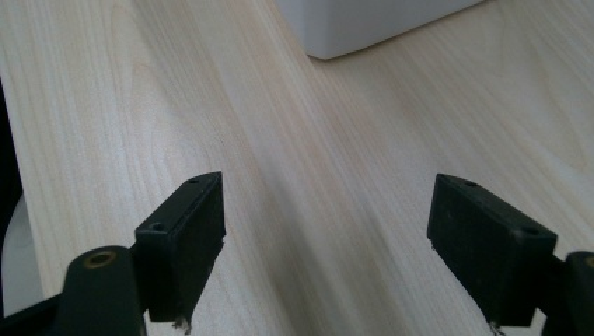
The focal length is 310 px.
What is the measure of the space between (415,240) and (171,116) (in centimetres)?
12.8

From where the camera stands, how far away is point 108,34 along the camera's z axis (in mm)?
165

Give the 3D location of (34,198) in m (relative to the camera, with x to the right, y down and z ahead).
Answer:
(-0.122, 0.014, 0.140)

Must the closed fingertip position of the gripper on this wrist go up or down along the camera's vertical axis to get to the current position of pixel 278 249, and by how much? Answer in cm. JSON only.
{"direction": "down", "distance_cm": 2.9}

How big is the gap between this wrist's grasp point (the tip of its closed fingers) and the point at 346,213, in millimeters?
30

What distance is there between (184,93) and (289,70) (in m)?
0.055

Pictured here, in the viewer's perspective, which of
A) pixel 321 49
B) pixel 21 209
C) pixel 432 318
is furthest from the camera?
pixel 21 209

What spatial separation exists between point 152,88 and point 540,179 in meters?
0.192

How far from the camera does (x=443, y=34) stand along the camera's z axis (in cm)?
16.1

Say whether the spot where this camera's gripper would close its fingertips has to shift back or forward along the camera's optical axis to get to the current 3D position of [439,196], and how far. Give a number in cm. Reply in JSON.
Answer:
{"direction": "back", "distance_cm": 2.2}

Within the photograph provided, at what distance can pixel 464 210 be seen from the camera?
8.0 cm

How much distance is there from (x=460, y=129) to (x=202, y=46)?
0.138m

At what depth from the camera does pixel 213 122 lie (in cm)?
14.9

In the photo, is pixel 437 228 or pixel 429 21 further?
pixel 429 21

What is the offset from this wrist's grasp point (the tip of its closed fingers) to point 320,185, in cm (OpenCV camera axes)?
(0.2, 0.2, 2.7)

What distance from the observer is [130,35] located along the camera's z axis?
0.539 ft

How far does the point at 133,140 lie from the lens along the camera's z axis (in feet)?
0.484

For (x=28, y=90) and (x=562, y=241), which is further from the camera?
(x=28, y=90)

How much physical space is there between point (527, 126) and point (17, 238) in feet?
1.019

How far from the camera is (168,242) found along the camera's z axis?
0.063 m

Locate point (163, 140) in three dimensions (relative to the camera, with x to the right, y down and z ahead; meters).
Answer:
(-0.064, -0.013, 0.147)

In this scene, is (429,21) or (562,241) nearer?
(562,241)

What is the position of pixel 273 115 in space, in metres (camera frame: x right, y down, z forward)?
(-0.011, -0.026, 0.149)

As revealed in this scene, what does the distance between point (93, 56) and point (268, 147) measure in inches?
4.29

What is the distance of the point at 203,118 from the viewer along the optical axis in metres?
0.150

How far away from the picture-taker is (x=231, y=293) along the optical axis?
127 mm

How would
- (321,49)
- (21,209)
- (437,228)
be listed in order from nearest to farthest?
(437,228) < (321,49) < (21,209)
